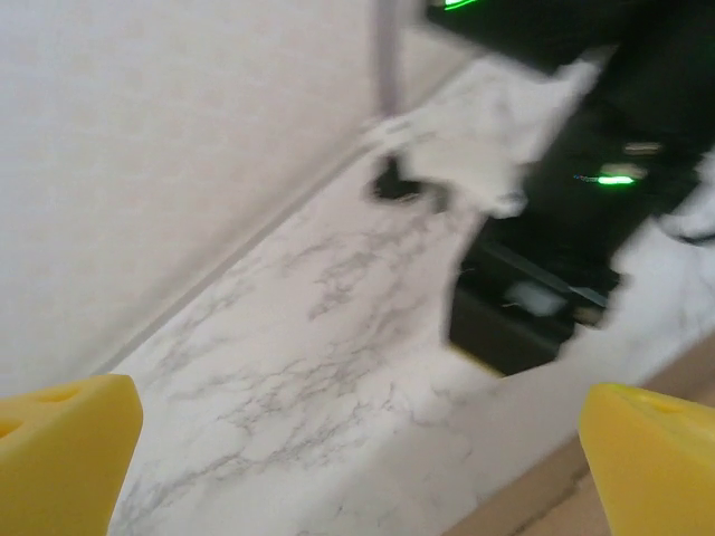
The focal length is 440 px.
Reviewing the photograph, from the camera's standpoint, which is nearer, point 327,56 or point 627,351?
point 627,351

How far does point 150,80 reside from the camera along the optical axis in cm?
47.9

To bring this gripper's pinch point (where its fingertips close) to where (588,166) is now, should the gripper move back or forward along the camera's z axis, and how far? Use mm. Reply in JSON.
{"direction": "forward", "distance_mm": 75}

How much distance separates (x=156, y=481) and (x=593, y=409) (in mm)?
516

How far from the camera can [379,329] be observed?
0.498 m

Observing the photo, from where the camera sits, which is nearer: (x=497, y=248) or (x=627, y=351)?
(x=497, y=248)

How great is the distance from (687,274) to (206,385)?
536 millimetres

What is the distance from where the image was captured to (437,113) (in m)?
0.690

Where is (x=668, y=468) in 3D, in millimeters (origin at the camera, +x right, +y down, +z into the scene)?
(50, 32, 69)

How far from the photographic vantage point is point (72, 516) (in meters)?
0.075

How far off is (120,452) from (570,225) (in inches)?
6.99

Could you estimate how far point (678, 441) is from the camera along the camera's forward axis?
67 millimetres

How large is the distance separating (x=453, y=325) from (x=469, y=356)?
0.88 inches

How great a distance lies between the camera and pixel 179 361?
0.568 m

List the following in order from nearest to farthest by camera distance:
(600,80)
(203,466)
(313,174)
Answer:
(600,80), (203,466), (313,174)

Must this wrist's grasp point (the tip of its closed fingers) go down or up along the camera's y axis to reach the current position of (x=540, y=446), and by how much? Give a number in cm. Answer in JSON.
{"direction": "down", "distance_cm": 12.7}

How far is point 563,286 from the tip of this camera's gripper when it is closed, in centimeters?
12.6

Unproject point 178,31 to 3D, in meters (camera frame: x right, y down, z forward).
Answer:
(-0.194, -0.255, 0.472)

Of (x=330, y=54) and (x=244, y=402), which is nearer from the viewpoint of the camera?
(x=244, y=402)

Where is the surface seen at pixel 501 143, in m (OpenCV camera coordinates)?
(0.202, -0.171, 0.606)

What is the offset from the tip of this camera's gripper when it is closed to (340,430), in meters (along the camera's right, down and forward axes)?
(-0.017, 0.138, 0.350)

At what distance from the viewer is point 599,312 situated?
18.3 centimetres

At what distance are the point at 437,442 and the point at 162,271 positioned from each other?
43.7 centimetres

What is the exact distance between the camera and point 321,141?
2.214ft

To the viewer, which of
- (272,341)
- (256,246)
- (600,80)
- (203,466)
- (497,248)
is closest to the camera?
(600,80)

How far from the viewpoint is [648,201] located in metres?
0.167

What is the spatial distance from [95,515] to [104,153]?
19.66 inches
